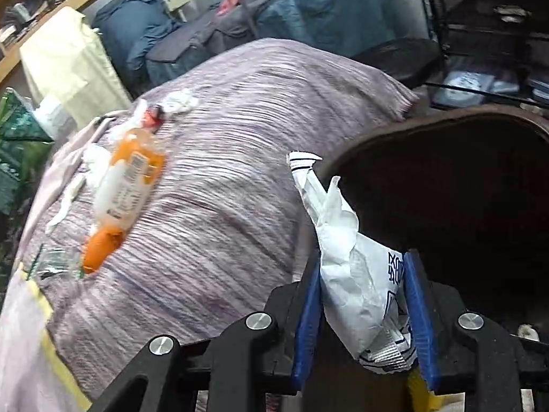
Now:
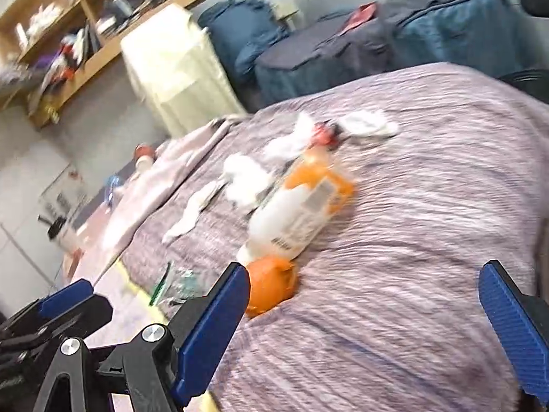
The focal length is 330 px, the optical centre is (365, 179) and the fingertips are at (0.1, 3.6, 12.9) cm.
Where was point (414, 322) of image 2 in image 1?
[160, 255]
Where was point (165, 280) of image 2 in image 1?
[38, 258]
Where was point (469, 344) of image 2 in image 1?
[207, 276]
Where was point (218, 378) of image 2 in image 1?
[54, 318]
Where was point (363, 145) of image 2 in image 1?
[178, 121]
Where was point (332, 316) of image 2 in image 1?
[117, 258]
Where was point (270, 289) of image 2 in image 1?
[101, 251]
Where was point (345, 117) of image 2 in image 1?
[167, 99]
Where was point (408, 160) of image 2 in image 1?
[195, 128]
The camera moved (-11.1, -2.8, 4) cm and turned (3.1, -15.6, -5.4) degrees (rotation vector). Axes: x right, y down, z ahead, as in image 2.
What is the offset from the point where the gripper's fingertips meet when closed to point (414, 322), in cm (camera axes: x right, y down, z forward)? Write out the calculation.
Match in image 1: (160, 255)
Lens distortion: too large to triangulate
Depth ≈ 16.5 cm
Right of the camera ≈ 2.6 cm
Down from the camera ≈ 7.7 cm
From the fingertips = (right, down, depth) - fingertips = (2.6, 7.7, 16.5) - (0.1, 3.6, 12.9) = (2.5, 4.1, 3.6) cm
Is that point where the fingertips would close? no
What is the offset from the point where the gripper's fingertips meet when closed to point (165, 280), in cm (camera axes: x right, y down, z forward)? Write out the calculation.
Match in image 1: (38, 258)
Lens distortion: noticeable, but triangulation still works here
With the camera's turn undone = (38, 258) rotated by (-3.1, 15.6, 5.4) degrees = (174, 238)
Shift in y = 238 - 280 = -42 px
Pixels from centre = 238 - 179 = 59 px
Depth = (focal length * move down - pixels from centre * move ahead) / shift = (330 * (-2.8) - 59 * 4) / (-42) = (-924 - 236) / (-42) = -1160 / (-42) = 27.6 cm
Right of the camera ≈ -20.2 cm
Down from the camera ≈ 10.1 cm
From the fingertips = (right, down, depth) - fingertips = (-20.2, 10.1, 27.6) - (0.1, 3.6, 12.9) = (-20.3, 6.5, 14.7) cm
Is that point where the fingertips would close? no
